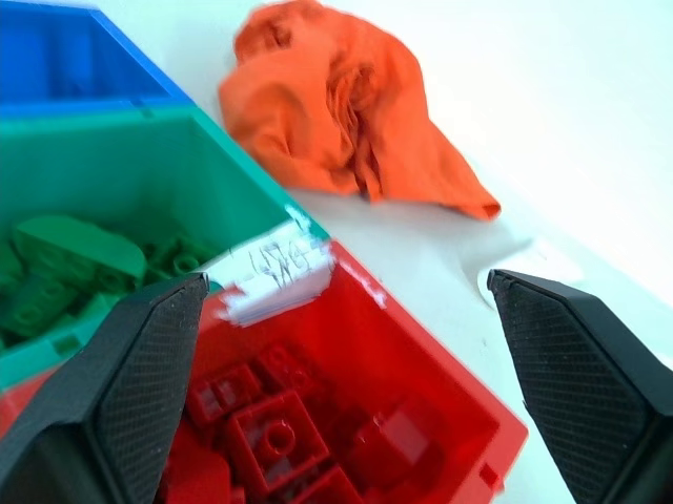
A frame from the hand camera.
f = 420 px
depth order the blue block vs the small red plastic brick at pixel column 274, row 441 - farther	the blue block
the small red plastic brick at pixel column 274, row 441 - width	33 millimetres
